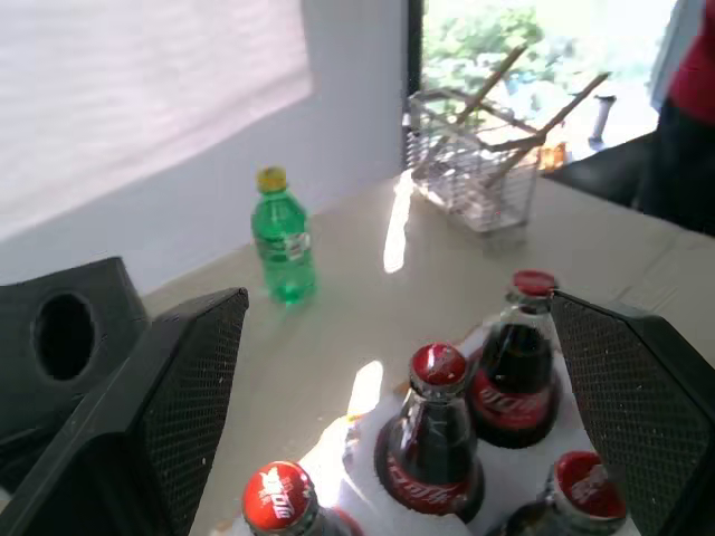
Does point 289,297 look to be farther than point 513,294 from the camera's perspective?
Yes

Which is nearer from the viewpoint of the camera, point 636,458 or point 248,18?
point 636,458

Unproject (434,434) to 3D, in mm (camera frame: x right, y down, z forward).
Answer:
(39, 84, 222)

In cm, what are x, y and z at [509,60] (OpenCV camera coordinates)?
(19.8, -26.8, 56.6)

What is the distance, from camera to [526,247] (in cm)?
59.9

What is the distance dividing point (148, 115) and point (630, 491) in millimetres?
791

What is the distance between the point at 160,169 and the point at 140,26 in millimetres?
219

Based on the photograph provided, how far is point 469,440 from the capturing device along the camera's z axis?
0.776 ft

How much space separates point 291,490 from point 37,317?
34.9 cm

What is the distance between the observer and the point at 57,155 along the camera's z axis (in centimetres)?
64.4

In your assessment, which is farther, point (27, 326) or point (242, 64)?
point (242, 64)

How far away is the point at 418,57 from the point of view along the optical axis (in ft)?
3.372

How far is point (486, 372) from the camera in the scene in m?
0.278

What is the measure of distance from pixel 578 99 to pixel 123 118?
638mm

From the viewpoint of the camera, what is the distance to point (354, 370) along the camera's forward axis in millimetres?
448

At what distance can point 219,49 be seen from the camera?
0.740 metres

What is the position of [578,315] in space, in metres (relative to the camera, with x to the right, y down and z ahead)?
(0.046, 0.010, 0.092)

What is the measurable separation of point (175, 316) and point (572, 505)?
157 mm

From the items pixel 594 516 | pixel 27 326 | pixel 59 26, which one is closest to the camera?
pixel 594 516

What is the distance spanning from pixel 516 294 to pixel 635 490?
7.17 inches

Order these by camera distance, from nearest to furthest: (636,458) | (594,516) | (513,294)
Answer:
1. (636,458)
2. (594,516)
3. (513,294)

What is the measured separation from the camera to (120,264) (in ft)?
1.542

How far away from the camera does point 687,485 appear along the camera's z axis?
62 mm
